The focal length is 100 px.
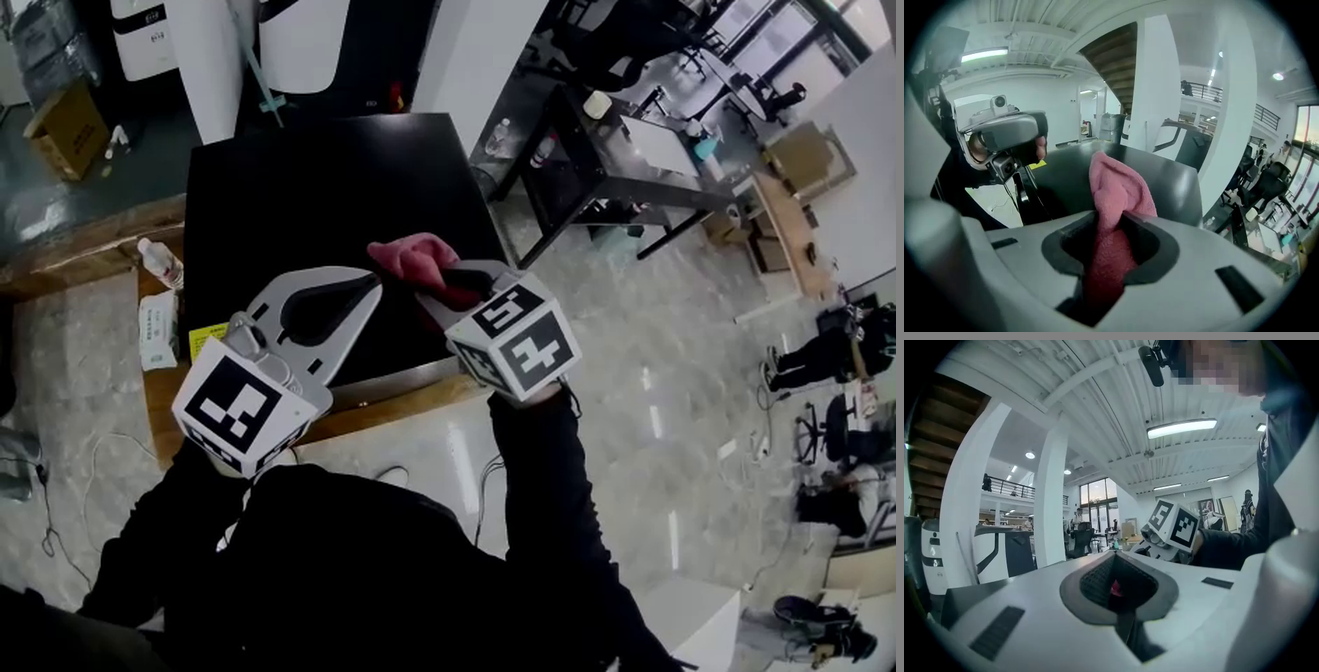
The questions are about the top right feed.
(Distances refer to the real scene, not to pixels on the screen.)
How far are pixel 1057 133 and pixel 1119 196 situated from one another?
3642 mm

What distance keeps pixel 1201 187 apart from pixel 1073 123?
3.836 m

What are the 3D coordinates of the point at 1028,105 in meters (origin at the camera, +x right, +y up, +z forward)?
(-2.304, 1.629, 2.021)

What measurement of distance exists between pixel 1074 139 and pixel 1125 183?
155.28 inches

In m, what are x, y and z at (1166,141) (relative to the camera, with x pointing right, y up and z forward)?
(0.729, 0.292, 1.162)

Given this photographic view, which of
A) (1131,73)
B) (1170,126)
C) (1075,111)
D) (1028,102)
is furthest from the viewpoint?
(1075,111)

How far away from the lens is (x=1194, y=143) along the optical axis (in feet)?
2.986

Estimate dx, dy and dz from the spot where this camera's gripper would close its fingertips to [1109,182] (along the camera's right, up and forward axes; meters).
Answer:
(0.006, 0.032, 0.002)

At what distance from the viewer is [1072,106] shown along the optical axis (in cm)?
302.5

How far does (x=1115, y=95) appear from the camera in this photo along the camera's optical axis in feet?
8.366

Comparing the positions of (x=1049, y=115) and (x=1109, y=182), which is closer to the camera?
(x=1109, y=182)

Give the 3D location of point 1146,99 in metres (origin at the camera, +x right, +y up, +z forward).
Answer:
(0.453, 0.818, 1.071)

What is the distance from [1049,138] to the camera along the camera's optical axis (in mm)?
2917

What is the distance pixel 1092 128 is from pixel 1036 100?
2.654m

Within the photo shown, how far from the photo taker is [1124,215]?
0.302 ft

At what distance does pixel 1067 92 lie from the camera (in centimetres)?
265.9

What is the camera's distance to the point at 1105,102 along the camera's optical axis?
3110mm

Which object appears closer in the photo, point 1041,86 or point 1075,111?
point 1041,86

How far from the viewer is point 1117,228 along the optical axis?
0.295 feet

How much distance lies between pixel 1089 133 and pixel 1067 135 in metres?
1.349

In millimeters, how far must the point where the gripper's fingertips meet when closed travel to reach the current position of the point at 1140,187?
49

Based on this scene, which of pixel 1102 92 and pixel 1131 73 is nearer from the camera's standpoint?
pixel 1131 73

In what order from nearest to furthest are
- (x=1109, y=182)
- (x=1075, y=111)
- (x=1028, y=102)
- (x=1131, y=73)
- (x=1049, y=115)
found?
(x=1109, y=182) → (x=1131, y=73) → (x=1028, y=102) → (x=1049, y=115) → (x=1075, y=111)

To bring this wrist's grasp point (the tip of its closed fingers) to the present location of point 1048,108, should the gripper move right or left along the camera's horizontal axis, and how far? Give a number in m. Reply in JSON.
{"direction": "left", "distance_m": 1.912}

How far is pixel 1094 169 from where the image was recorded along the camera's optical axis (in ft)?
0.381

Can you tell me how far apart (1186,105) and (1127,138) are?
5526 mm
